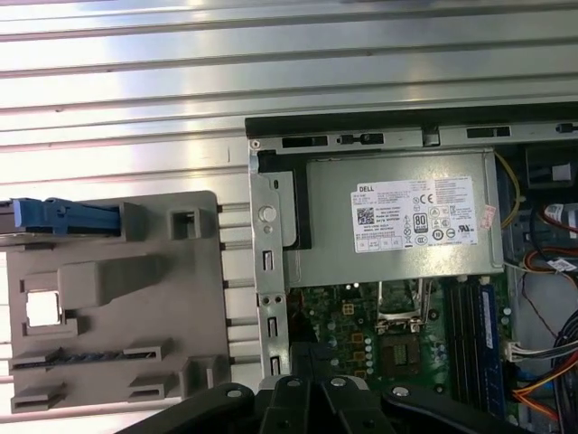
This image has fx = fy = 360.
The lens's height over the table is 37 cm.
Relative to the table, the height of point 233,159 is 0 cm.
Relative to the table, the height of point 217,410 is 28 cm.
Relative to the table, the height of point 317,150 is 16 cm.
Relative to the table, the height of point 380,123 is 17 cm.
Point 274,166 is 17 cm above the table.
